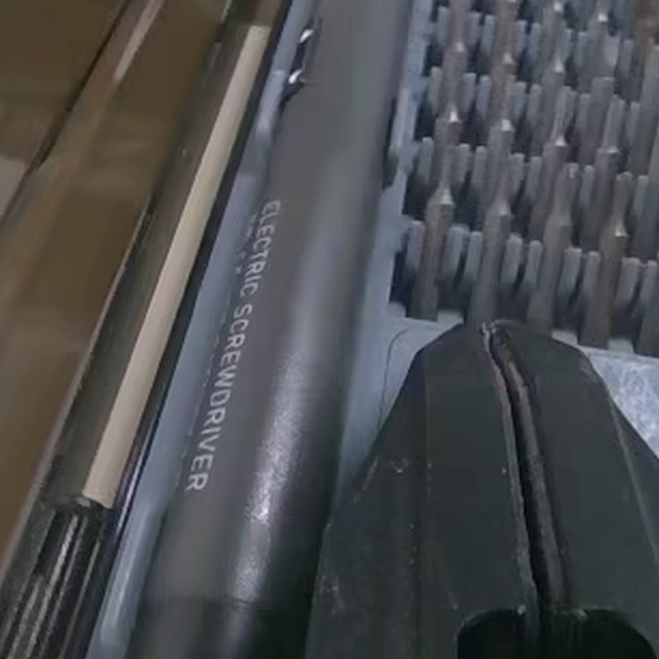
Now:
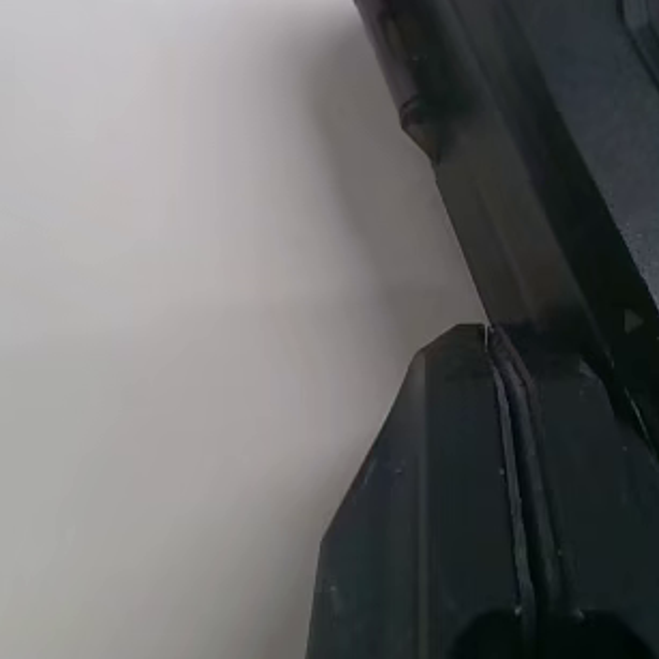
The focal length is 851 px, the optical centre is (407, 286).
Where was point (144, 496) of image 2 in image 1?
out of view
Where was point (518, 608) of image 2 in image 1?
on the gripper
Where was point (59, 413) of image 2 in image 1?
out of view
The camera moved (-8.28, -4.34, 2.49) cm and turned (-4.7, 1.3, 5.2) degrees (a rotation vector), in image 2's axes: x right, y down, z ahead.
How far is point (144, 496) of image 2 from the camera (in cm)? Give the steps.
Match in image 1: out of view, so can't triangulate
Estimated depth ≈ 9.5 cm
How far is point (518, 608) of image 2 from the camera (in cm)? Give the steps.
Match in image 1: it moves with the camera, so can't triangulate
Estimated depth ≈ 5.7 cm
